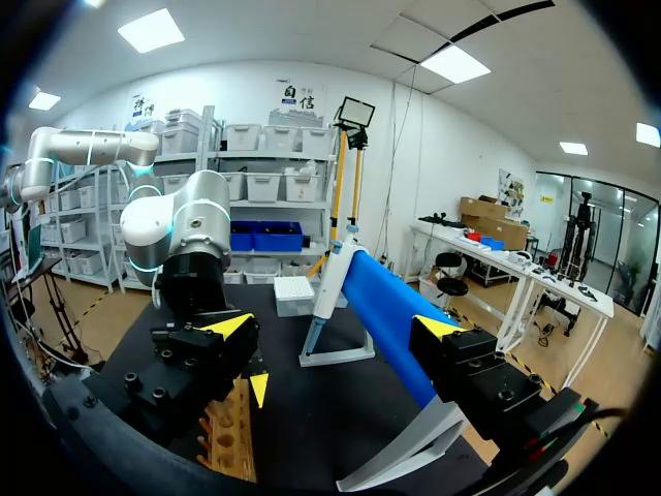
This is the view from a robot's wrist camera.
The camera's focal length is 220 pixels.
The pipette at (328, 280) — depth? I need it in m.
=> 0.31 m.
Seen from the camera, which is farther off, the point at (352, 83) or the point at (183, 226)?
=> The point at (352, 83).
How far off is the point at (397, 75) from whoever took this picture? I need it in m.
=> 2.06 m.
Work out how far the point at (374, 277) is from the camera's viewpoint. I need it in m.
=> 0.25 m.
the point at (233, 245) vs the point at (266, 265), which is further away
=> The point at (266, 265).
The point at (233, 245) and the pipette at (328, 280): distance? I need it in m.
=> 1.61 m.
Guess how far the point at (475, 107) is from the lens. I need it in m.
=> 2.34 m.
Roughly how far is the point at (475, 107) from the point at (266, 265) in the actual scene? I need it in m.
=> 3.63 m.
